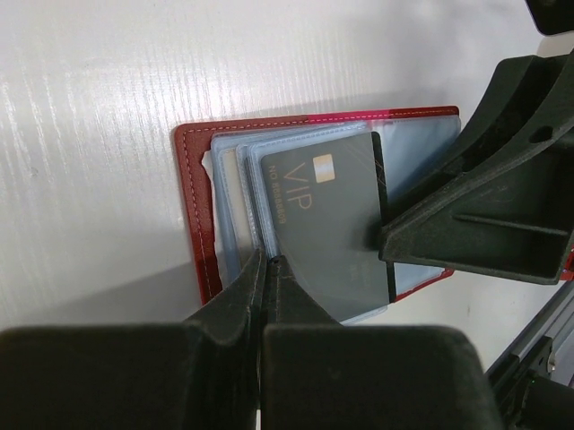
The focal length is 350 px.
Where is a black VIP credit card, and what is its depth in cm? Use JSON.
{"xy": [321, 187], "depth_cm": 15.1}
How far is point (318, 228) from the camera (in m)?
0.153
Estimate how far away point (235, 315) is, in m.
0.083
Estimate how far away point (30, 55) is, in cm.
10.4
